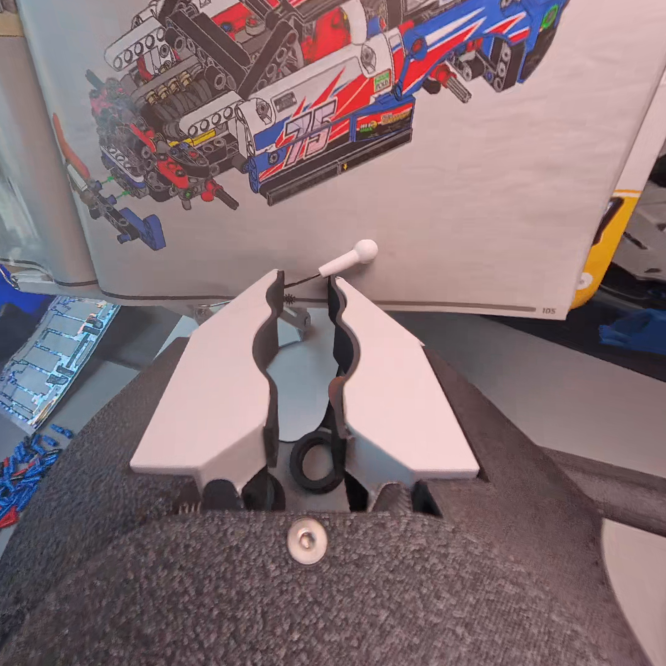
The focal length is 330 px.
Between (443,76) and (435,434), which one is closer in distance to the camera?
(435,434)

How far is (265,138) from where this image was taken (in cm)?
12.7

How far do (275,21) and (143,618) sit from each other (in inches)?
6.34

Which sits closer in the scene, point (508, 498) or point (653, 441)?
point (508, 498)

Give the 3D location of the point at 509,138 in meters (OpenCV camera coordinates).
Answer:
(0.063, -0.071, 0.120)

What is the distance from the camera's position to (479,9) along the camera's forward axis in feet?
0.340

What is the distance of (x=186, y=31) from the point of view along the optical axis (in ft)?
0.373

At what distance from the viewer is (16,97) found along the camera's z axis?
0.140 m

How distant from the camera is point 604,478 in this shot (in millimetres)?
223

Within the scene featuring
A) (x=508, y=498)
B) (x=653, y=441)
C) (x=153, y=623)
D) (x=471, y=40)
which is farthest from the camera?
(x=653, y=441)

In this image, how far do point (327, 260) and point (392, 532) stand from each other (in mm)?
113

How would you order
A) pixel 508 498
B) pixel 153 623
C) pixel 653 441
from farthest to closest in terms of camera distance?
pixel 653 441, pixel 508 498, pixel 153 623

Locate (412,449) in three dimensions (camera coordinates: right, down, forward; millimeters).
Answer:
(15, 23, 70)

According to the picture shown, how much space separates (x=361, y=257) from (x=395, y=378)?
0.071m

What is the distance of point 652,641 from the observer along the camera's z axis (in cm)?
18.3

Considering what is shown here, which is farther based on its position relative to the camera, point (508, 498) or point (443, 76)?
point (443, 76)

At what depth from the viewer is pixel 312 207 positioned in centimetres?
13.7

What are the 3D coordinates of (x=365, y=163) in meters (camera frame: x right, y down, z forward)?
(0.012, -0.067, 0.128)

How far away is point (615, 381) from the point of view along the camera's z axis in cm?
25.3

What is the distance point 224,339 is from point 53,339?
19.37 inches

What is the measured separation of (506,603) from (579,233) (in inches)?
5.38

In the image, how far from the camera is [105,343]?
1.419 ft

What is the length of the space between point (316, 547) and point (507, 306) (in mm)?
134
